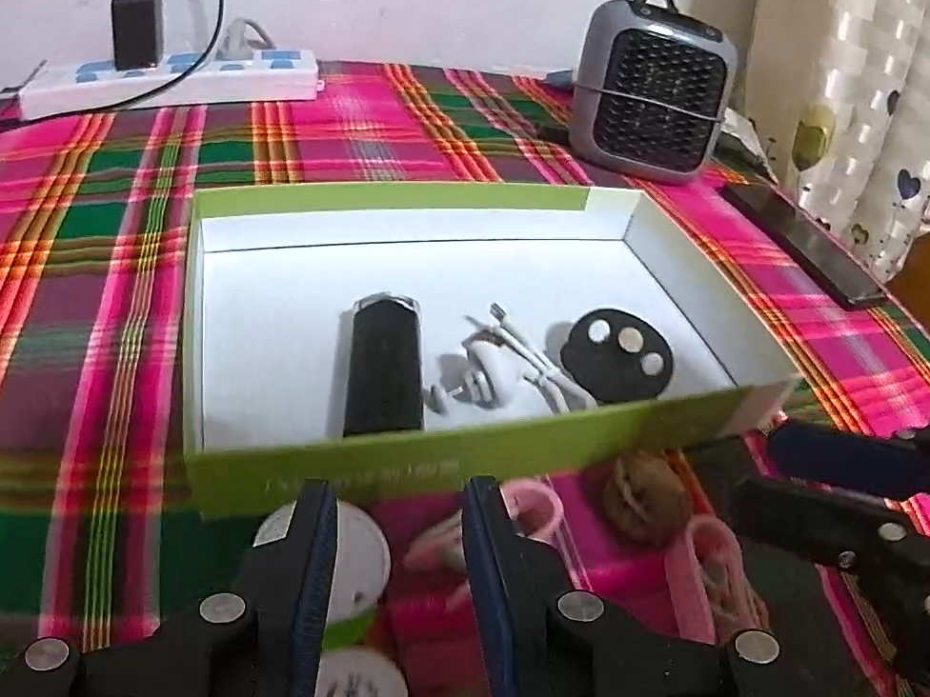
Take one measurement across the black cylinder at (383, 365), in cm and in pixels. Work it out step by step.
Real size ≈ 2.5 cm
Endpoints: (348, 365), (419, 365)
Size in pixels = 419 - 348 = 71 px
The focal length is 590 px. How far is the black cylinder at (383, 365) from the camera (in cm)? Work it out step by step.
Depth = focal length × real size / size in pixels = 590 × 2.5 / 71 = 20.8 cm
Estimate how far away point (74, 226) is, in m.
0.28
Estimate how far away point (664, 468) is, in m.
0.18
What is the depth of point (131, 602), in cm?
14.9
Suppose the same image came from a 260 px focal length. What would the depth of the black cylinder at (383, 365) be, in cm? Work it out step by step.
Depth = focal length × real size / size in pixels = 260 × 2.5 / 71 = 9.2 cm
